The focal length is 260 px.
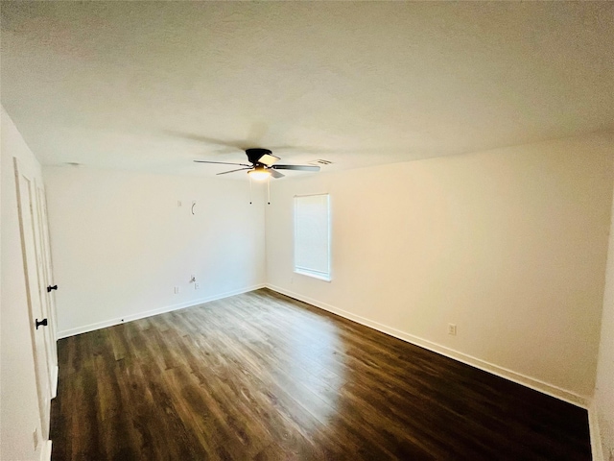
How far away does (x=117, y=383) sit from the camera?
2555mm

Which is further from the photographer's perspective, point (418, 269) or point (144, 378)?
point (418, 269)

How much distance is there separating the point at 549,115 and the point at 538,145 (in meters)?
0.82

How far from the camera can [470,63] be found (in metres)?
1.10

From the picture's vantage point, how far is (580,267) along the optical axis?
216 centimetres

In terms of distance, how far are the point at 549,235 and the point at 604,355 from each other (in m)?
0.96

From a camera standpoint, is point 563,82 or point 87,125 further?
point 87,125

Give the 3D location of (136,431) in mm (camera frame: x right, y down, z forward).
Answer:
(-1311, 1547, 1990)

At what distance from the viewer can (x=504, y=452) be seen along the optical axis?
5.90 feet

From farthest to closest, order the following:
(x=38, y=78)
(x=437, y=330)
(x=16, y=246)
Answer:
(x=437, y=330)
(x=16, y=246)
(x=38, y=78)

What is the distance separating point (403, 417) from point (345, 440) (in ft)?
1.78

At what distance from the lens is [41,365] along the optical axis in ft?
6.26

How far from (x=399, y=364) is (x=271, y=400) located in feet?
4.71

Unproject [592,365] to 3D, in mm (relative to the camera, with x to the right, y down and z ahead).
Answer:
(2369, 1119, 2146)

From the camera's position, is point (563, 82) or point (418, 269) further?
point (418, 269)

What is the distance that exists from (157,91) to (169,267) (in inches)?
146

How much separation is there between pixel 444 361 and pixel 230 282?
12.7 ft

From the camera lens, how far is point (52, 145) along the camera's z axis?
235 cm

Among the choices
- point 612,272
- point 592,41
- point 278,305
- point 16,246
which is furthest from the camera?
point 278,305

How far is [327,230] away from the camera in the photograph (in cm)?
437

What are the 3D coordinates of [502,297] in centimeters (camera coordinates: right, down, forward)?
(196, 67, 260)

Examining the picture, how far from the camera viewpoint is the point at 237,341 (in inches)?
133

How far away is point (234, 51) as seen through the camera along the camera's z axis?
1014 mm
